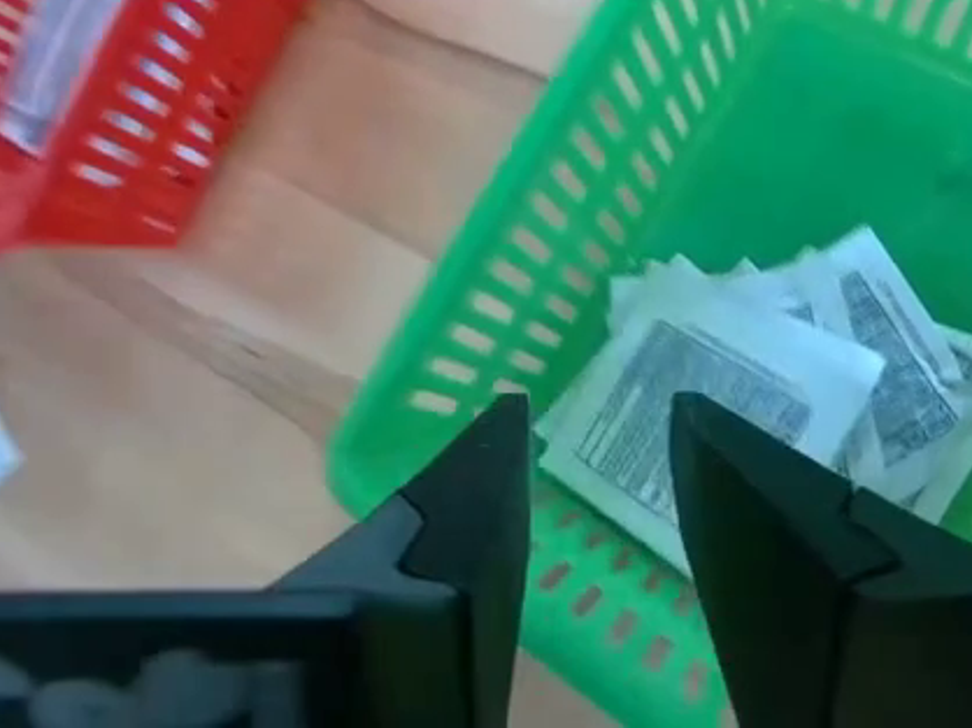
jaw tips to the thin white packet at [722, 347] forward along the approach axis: 1.7 inches
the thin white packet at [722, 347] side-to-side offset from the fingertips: Right: 1.0 inches
